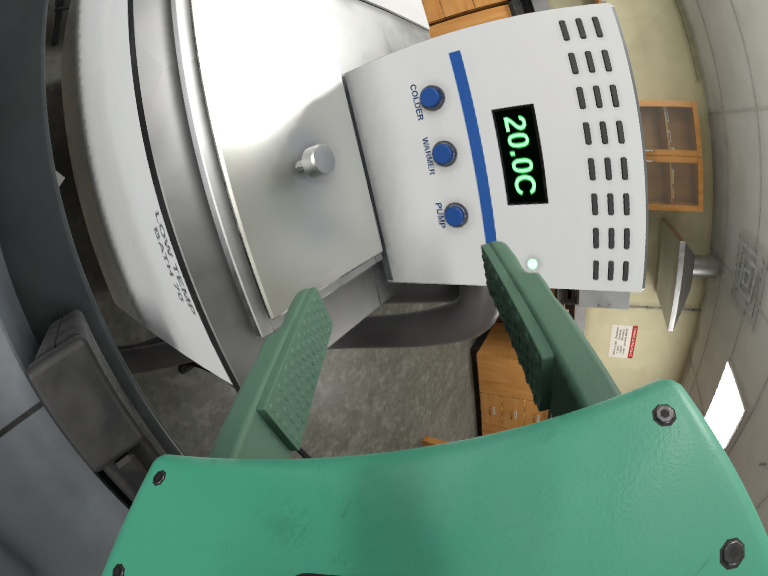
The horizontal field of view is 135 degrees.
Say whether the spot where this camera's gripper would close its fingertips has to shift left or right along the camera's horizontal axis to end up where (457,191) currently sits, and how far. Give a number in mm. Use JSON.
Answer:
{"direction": "right", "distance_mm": 55}

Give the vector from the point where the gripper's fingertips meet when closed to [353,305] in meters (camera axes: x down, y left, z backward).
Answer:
(0.020, 0.038, -0.175)

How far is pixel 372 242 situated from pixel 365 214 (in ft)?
0.093

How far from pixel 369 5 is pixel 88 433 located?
1.820 feet

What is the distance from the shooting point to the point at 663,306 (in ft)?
6.914

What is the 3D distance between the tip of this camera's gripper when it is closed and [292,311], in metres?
0.050

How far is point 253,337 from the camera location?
230 mm

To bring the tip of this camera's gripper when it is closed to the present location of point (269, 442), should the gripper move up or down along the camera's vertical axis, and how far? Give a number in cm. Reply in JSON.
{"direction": "down", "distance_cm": 4.8}

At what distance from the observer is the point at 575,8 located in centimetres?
14.3

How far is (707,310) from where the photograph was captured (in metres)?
1.982

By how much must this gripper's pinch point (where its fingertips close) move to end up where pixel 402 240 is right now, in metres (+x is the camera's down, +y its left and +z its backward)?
(-0.045, -0.010, -0.177)

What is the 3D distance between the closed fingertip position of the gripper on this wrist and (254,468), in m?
0.108

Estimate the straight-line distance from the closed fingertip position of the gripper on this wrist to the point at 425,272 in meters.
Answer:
0.182

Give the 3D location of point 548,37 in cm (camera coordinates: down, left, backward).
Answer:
(-18.3, -12.0, -16.7)

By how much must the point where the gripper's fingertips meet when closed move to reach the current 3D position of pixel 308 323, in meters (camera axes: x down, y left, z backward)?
(0.017, 0.038, 0.021)

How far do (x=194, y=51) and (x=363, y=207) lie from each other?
0.664 feet

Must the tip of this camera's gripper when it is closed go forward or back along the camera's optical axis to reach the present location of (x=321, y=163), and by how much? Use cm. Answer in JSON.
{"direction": "forward", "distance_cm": 7.1}

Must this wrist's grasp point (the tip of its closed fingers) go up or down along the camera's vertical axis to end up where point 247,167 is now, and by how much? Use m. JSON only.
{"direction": "up", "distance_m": 0.080}

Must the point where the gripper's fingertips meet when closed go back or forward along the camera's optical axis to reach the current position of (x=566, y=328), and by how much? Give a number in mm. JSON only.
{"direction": "back", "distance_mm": 73}

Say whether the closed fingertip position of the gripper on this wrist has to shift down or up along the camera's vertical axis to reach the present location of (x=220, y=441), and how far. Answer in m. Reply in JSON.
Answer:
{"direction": "down", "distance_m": 0.044}
